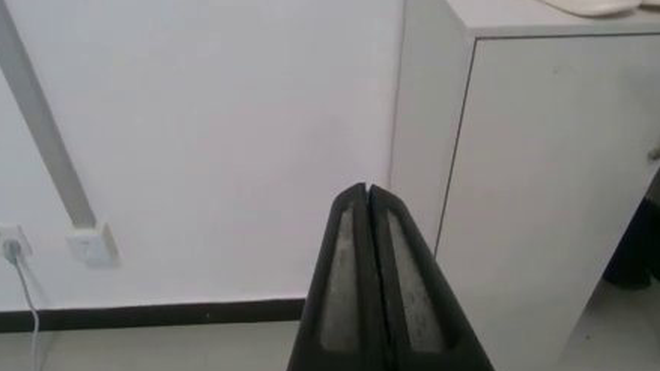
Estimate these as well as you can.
What is the distance between the camera and the spot at pixel (63, 262) (metres)? -> 0.79
Work out how far the spot at pixel (484, 105) is from the camera's viewpoint. (in metres) -> 0.42
The spot at pixel (450, 244) or the spot at pixel (330, 89), which one's closer? -> spot at pixel (450, 244)
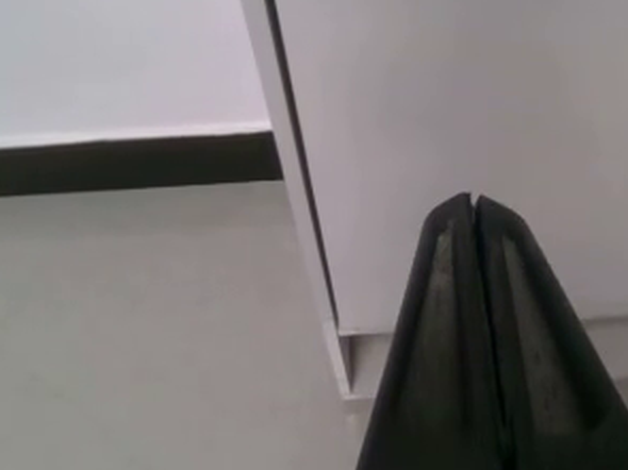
What is the distance between the camera and the spot at pixel (237, 152) (metres)? -> 0.61
Work out how far the spot at pixel (620, 90) is from the camera's viewpoint. (in metres) -> 0.27
The spot at pixel (130, 118) or the spot at pixel (326, 79), which one's closer? -> spot at pixel (326, 79)
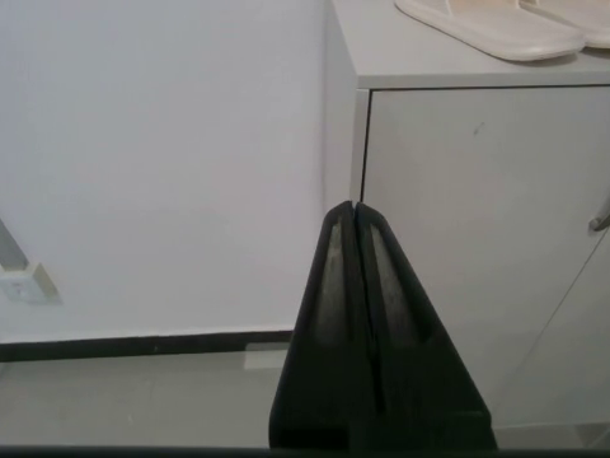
What is the distance between the camera and the spot at pixel (69, 116) (metres)? -> 0.50
Work out how far the spot at pixel (608, 398) is from the camera's viewpoint. (in metres) -> 0.55
The spot at pixel (531, 272) or the spot at pixel (56, 138), which one's closer? -> spot at pixel (531, 272)
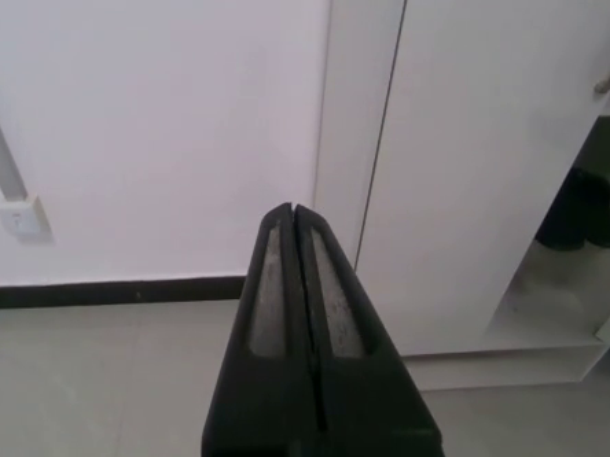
What is the distance between the camera and the spot at pixel (540, 218) (metres)? -> 0.54
Work out how far the spot at pixel (140, 262) is from the camera's viewpoint. (in metres) -> 0.77
The spot at pixel (474, 192) or the spot at pixel (110, 445), which one's closer? -> spot at pixel (474, 192)
